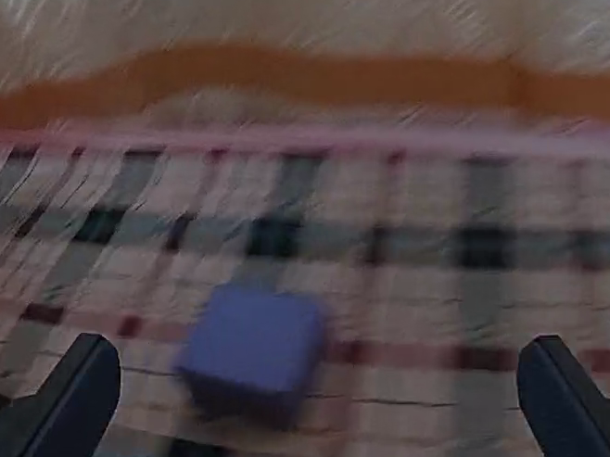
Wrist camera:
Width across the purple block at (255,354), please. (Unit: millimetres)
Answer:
About 42 millimetres, judging by the image.
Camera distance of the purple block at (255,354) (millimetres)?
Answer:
It's roughly 163 millimetres from the lens.
